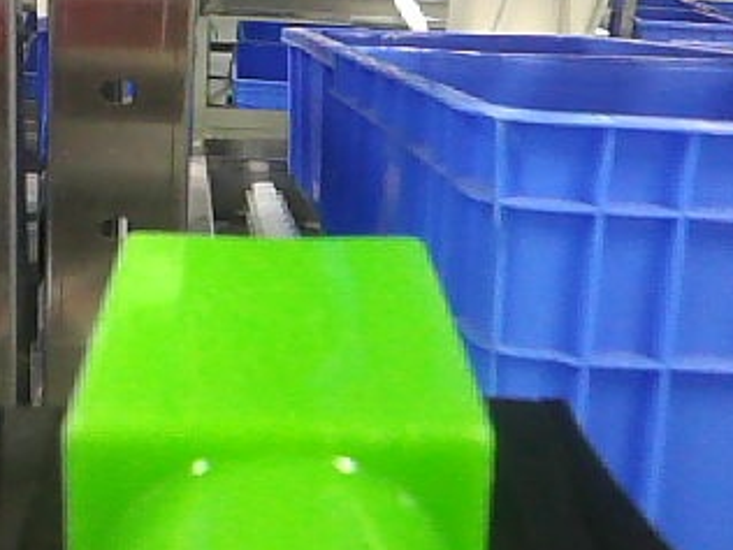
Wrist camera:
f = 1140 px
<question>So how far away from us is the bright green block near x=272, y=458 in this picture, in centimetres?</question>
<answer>Around 8.8 centimetres</answer>
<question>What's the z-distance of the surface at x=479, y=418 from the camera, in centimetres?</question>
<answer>Around 9.1 centimetres</answer>
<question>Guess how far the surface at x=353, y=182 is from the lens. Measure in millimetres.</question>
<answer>Around 632 millimetres</answer>
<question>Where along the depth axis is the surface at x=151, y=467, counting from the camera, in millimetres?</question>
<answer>Around 87 millimetres</answer>
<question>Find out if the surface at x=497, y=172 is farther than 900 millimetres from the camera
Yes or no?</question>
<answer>No</answer>
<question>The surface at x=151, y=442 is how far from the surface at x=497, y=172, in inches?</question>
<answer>Around 11.1 inches</answer>
